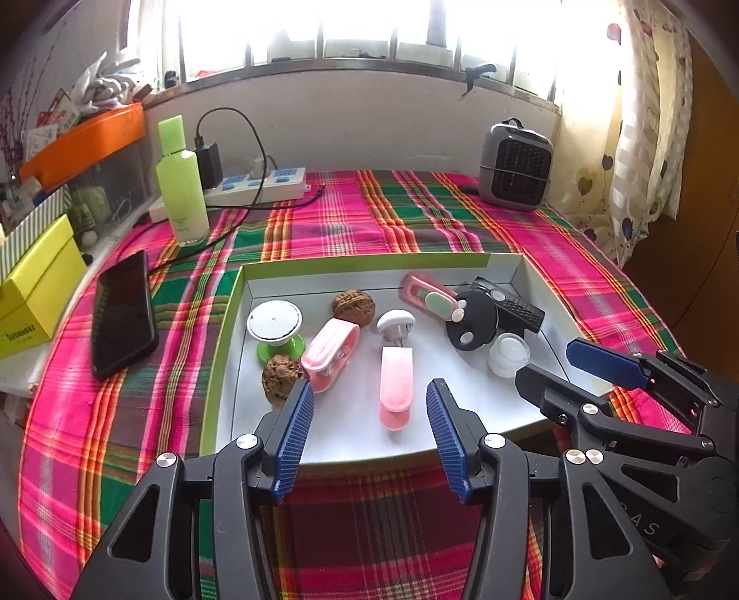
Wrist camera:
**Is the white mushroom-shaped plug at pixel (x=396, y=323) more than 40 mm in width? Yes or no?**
no

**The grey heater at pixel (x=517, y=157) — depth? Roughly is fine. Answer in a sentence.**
The depth of the grey heater at pixel (x=517, y=157) is 327 mm.

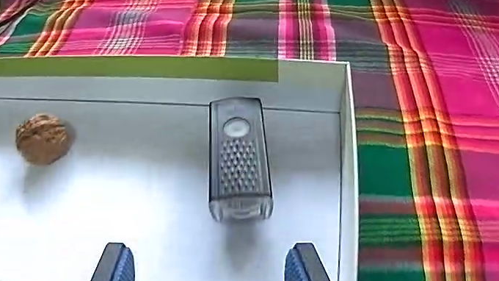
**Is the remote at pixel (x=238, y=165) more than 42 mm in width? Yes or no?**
no

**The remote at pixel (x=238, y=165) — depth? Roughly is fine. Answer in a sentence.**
The depth of the remote at pixel (x=238, y=165) is 200 mm.

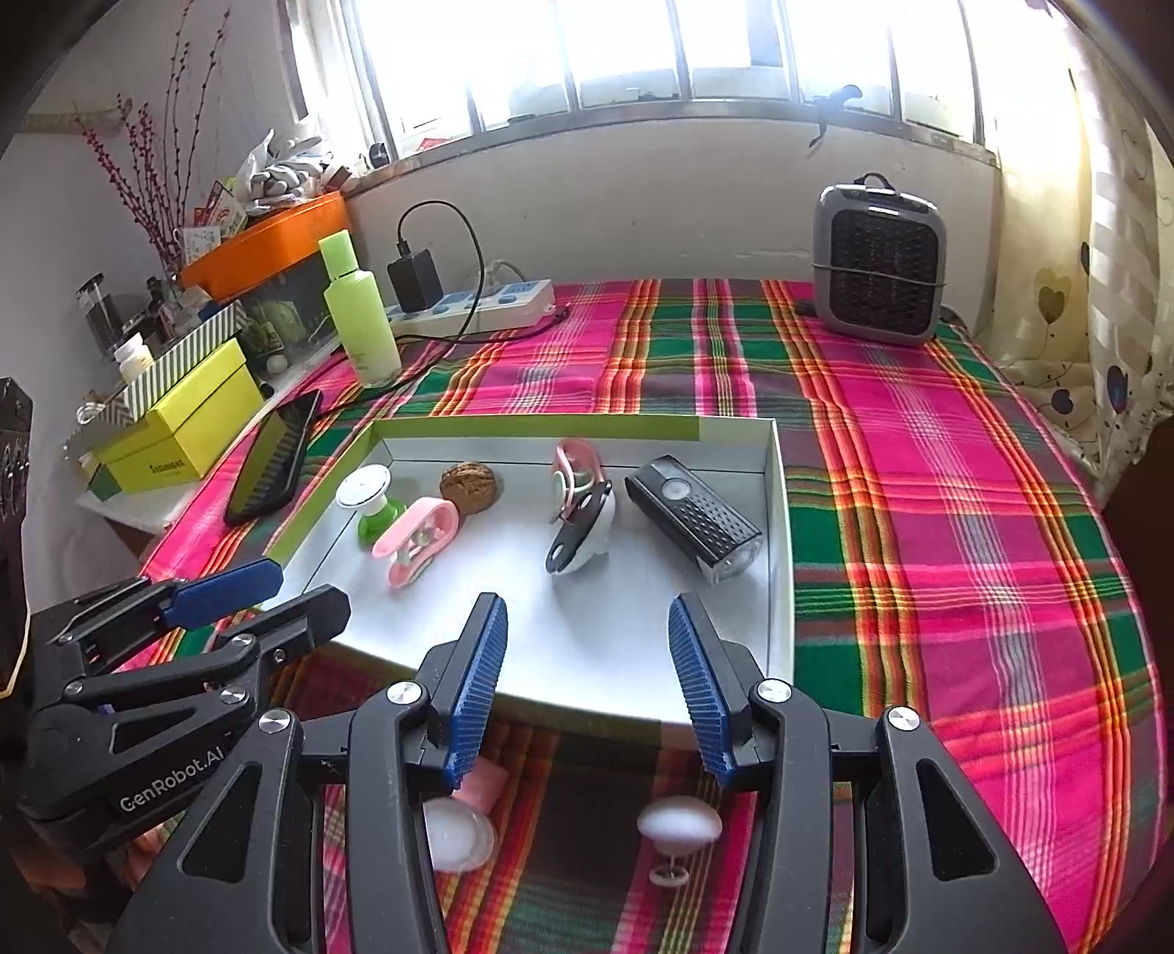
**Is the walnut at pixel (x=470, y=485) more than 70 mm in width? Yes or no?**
no

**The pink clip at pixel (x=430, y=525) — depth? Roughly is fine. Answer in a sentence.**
The depth of the pink clip at pixel (x=430, y=525) is 216 mm.

